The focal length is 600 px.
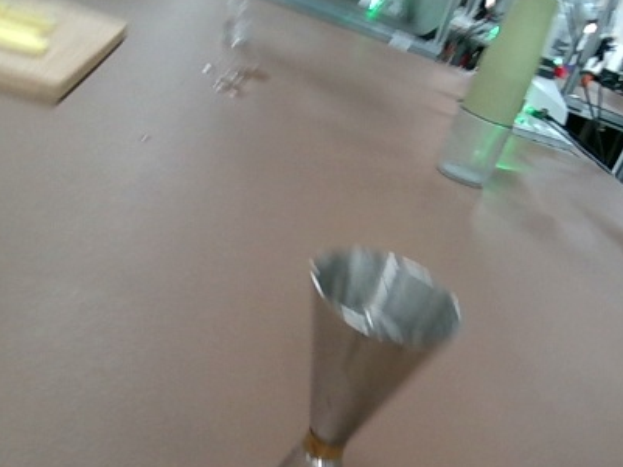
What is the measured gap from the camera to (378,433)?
0.295m

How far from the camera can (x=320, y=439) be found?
208 mm

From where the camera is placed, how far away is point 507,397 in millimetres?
356

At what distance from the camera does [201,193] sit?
0.485m

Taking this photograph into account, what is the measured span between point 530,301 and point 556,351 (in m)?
0.074

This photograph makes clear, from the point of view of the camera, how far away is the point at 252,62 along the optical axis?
3.218 feet

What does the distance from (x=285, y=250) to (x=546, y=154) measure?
2.773ft

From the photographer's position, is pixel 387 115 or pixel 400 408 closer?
pixel 400 408

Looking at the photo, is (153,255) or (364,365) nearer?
(364,365)

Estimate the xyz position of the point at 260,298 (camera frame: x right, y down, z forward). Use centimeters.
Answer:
(-3.1, 4.1, 37.5)

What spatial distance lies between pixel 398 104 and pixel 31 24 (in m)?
0.591

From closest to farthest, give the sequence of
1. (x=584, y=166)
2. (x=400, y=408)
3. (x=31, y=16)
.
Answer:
(x=400, y=408)
(x=31, y=16)
(x=584, y=166)

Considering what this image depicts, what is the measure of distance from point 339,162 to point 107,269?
36.0 centimetres

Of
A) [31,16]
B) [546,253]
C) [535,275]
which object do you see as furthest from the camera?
[31,16]

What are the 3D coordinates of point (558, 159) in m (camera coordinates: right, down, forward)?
(0.467, -0.141, 1.116)

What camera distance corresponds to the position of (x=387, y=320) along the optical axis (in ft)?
0.615

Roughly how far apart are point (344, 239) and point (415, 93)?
80.8 cm

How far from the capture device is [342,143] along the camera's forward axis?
741 millimetres

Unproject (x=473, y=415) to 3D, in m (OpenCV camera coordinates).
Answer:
(0.093, 0.104, 0.331)

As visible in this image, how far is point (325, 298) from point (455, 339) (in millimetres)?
253

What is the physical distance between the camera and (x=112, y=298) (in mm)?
332

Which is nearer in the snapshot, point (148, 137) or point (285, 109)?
point (148, 137)

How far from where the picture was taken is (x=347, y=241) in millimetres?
489
